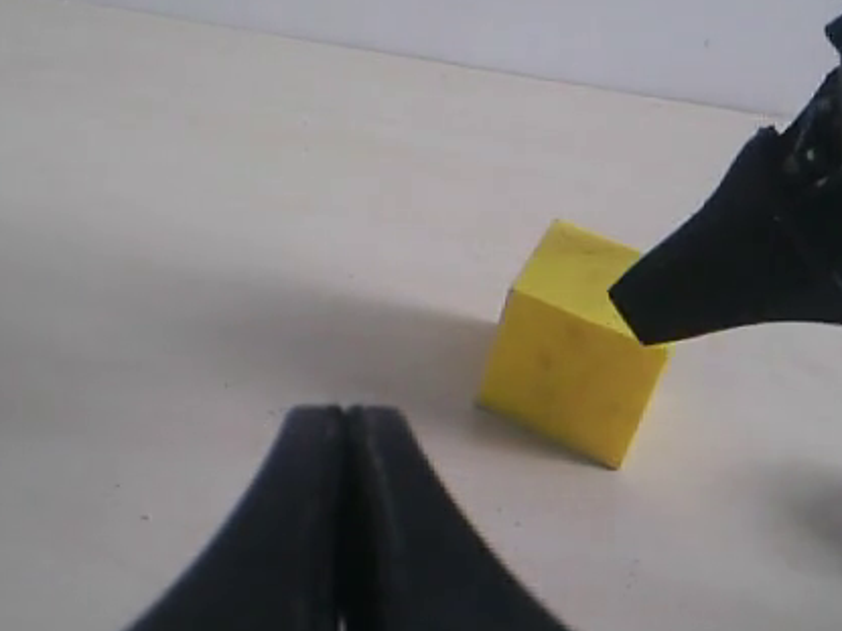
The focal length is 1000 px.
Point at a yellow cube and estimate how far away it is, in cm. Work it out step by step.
Position in the image: (571, 372)
Edge pixels: (542, 433), (623, 247)
Span in pixels = sqrt((623 - 542)^2 + (433 - 247)^2) = 203 px
Physical span ≈ 8.0 cm
Depth = focal length * physical span / span in pixels = 1000 * 8.0 / 203 = 39.4 cm
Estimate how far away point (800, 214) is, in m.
0.283
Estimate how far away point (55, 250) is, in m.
0.445
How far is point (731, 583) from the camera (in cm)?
35.0
